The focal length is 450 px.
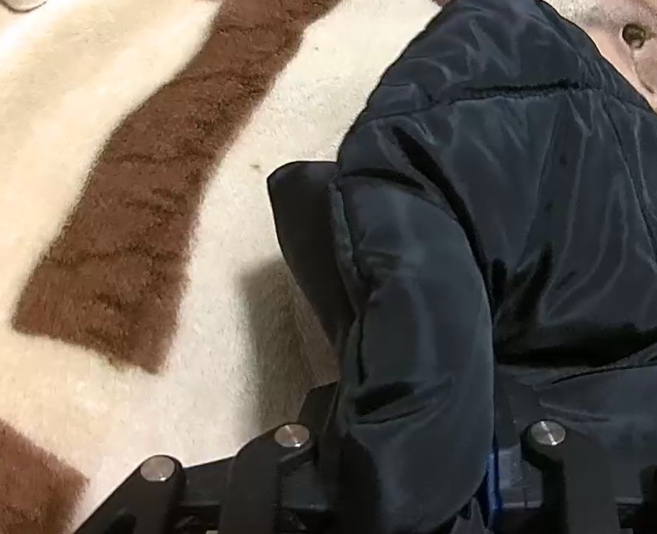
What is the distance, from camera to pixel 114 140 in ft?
0.617

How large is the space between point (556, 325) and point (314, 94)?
0.554 ft

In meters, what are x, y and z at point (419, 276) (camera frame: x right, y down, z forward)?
(0.016, 0.002, 0.080)

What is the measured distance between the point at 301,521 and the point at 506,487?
0.117ft

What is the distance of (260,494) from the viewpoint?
0.069m

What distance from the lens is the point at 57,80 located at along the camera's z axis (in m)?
0.188

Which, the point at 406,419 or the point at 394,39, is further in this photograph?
the point at 394,39

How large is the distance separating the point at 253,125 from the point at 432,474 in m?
0.183

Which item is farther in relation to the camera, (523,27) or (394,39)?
(394,39)

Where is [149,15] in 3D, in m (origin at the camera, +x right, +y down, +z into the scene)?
(-0.113, -0.142, 0.224)

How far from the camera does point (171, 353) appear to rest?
155 mm

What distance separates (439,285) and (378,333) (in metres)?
0.014

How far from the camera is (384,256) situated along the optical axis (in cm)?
8.3

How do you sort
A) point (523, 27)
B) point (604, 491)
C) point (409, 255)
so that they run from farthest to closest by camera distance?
1. point (523, 27)
2. point (409, 255)
3. point (604, 491)

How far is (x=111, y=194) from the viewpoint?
0.580ft

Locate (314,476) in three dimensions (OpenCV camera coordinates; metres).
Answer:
(-0.004, 0.038, 0.077)

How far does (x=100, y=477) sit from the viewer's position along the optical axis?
12.6 cm

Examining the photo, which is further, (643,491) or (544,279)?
(544,279)

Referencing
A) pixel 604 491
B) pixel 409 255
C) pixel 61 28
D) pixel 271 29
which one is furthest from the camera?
pixel 271 29

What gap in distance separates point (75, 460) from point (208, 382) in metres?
0.059

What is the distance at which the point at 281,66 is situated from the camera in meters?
0.229

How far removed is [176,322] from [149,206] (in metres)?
0.052

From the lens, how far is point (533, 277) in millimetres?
120
